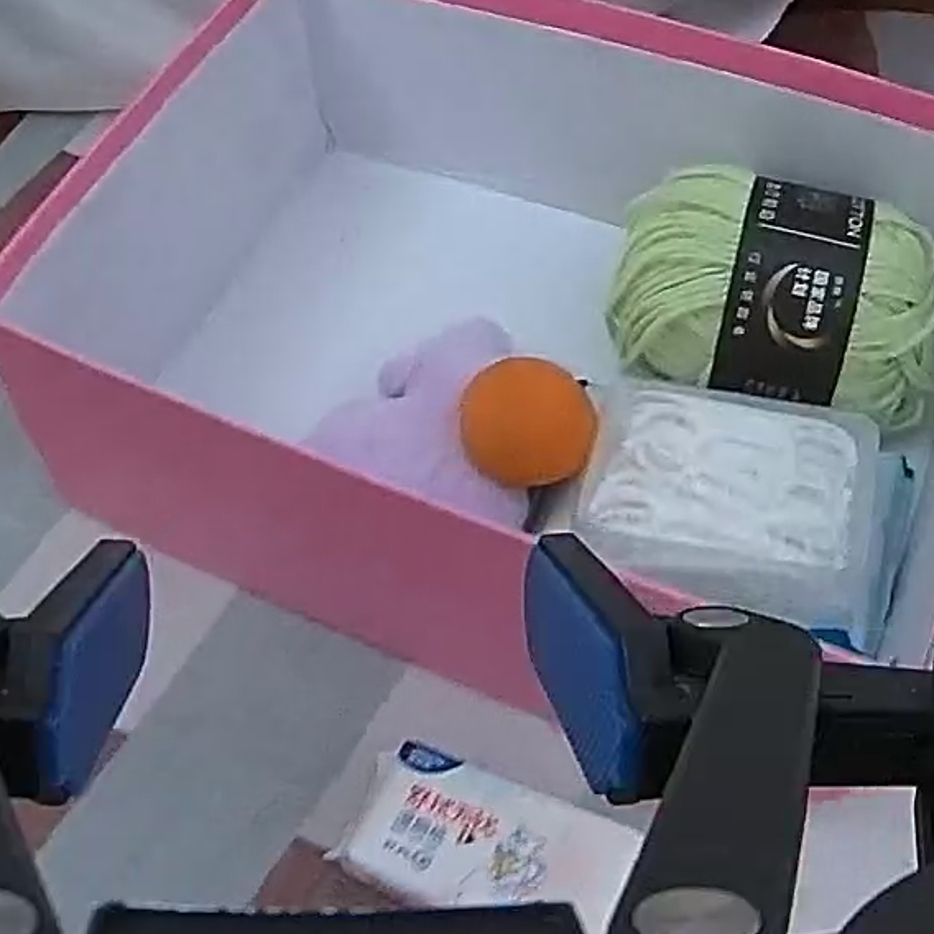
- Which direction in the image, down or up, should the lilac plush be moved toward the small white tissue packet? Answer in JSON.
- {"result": "down"}
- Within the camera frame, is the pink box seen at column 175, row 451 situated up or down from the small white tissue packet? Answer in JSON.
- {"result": "up"}
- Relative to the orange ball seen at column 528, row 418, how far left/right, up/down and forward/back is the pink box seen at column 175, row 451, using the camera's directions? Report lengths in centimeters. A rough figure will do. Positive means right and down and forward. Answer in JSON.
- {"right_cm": -10, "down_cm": 1, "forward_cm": -3}
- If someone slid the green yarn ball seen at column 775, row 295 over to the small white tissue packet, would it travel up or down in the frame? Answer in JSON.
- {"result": "down"}
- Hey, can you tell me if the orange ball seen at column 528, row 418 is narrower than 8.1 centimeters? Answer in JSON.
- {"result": true}
